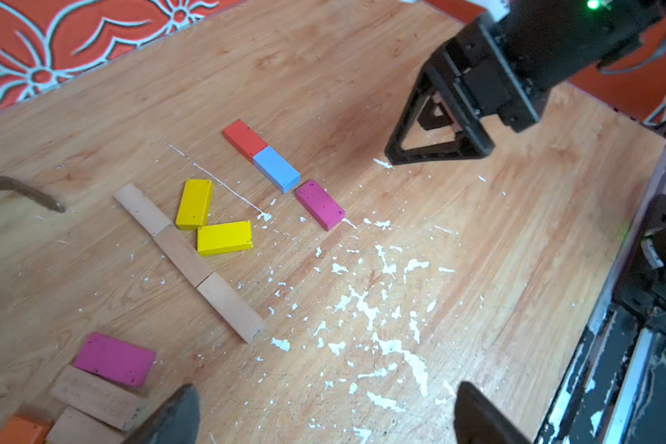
Which direction would be a mistaken instruction for sliding from the blue block located at (x=270, y=163) over to the magenta block located at (x=111, y=358) in this image, right or left?
a. left b. right
Answer: b
Sweeping upward from the bottom border of the picture, would the magenta block located at (x=111, y=358) be reached after the blue block located at (x=270, y=163)?
a. no b. yes
Answer: a
Which way should the camera turn, left or right, for the magenta block located at (x=111, y=358) to still be visible after whatever is at the centre of the current view has left the frame?
a. left b. right
Answer: a
